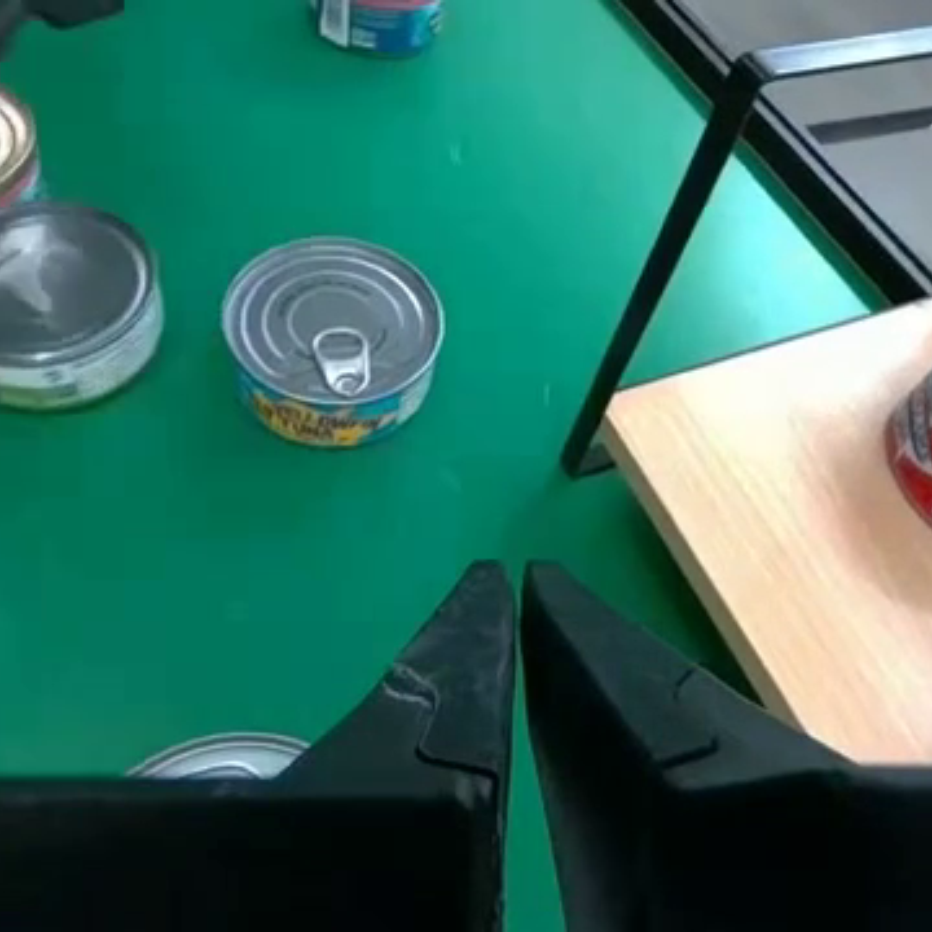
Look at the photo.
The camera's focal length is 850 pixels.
Question: How wide does the hand have to open to take the can at column 332, row 306? (Unit: metres)
Answer: Maybe 0.081 metres.

Question: Let me check the distance from the silver-lidded tin at column 45, row 319 to the can at column 332, row 306. (Unit: metres)
Answer: Around 0.107 metres.

Question: Camera-to-silver-lidded tin at column 45, row 319 range? (Unit: metres)
Answer: About 0.313 metres.

Question: Where along the depth axis is the can at column 332, row 306, counting from the camera? (Unit: metres)
Answer: 0.335 metres from the camera.

